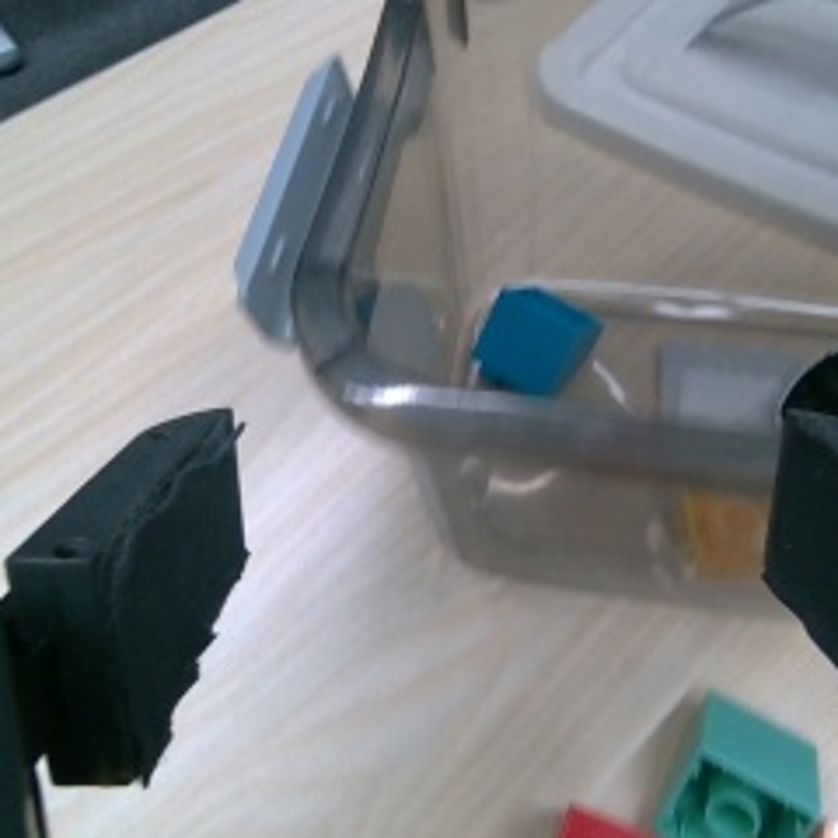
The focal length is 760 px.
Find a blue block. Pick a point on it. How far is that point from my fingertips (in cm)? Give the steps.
Where the fingertips would meet: at (507, 469), depth ~ 11.4 cm
Blue block: at (539, 336), depth ~ 26.5 cm
Ahead = object depth - fingertip depth = 26.5 - 11.4 = 15.1 cm
Right of the fingertips ~ 2.4 cm
Down from the fingertips ~ -3.6 cm
Total distance = sqrt(ahead**2 + right**2 + down**2) = sqrt(15.1**2 + 2.4**2 + (-3.6)**2) = 15.7 cm
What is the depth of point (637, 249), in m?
0.320
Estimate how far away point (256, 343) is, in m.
0.305
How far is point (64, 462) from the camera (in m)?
0.282
